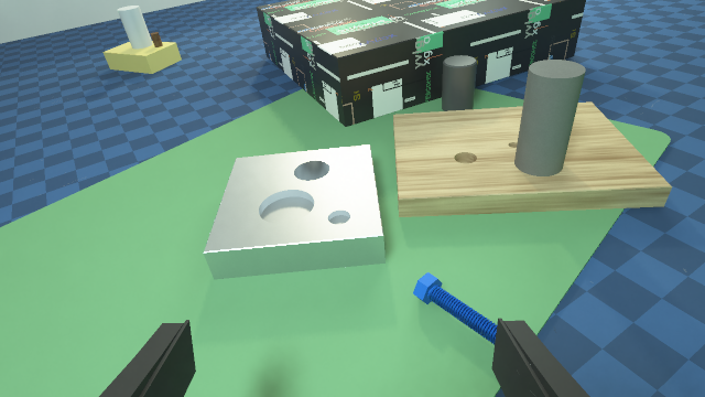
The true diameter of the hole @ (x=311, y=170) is 2 centimeters.
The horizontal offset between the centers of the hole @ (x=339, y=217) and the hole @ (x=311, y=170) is 5 centimeters.
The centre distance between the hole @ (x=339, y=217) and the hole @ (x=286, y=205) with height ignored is 3 centimeters.
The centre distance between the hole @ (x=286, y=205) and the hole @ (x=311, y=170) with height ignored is 4 centimeters.
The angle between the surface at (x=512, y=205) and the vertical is 0°.
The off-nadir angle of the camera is 54°.
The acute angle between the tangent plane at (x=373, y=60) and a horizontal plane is 90°.
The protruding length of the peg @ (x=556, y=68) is 6 centimeters.
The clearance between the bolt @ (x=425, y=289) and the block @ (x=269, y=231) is 3 centimeters.
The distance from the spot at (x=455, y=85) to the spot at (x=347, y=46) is 9 centimeters.
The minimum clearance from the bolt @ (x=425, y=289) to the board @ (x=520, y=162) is 5 centimeters.
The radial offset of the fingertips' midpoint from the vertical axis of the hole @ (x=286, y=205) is 12 centimeters.
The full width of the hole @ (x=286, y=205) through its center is 3 centimeters.
